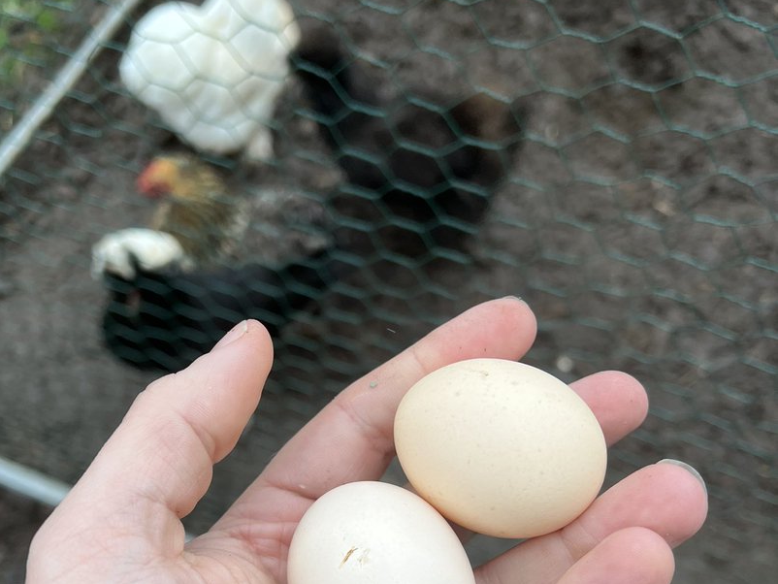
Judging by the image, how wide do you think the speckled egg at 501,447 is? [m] 0.037 m.
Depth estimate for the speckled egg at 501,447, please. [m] 0.314 m.
